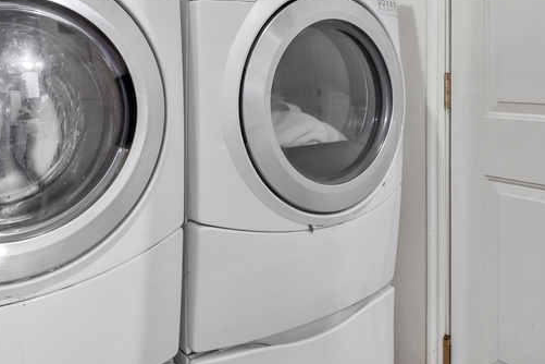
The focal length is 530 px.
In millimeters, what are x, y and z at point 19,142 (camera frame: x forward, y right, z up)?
(965, -459, 75)

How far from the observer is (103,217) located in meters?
1.04

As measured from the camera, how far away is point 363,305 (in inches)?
62.4

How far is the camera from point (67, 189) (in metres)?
1.03

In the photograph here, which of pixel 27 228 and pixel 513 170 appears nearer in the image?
pixel 27 228

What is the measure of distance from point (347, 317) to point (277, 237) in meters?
0.37

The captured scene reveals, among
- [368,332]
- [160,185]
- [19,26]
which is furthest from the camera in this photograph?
[368,332]

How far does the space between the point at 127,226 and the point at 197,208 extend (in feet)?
0.60

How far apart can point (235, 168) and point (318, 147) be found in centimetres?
27

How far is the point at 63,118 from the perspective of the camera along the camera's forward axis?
3.27 ft

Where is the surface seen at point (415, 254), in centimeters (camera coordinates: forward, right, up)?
(180, 47, -23)

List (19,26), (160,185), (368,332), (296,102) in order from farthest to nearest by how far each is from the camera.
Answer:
(368,332) > (296,102) > (160,185) > (19,26)

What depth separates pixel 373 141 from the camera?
151cm

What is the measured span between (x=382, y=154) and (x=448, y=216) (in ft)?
1.25

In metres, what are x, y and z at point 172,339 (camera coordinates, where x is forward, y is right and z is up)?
(1.22, -0.22, -0.34)

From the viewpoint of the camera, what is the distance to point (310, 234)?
1.38m

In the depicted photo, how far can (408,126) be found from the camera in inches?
69.7

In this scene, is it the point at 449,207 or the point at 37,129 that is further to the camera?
the point at 449,207

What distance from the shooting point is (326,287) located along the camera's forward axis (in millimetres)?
1443

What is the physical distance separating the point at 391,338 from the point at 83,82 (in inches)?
46.5

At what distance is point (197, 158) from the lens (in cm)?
120

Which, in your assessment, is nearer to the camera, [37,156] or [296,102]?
[37,156]

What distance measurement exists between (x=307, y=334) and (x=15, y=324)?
0.73 metres
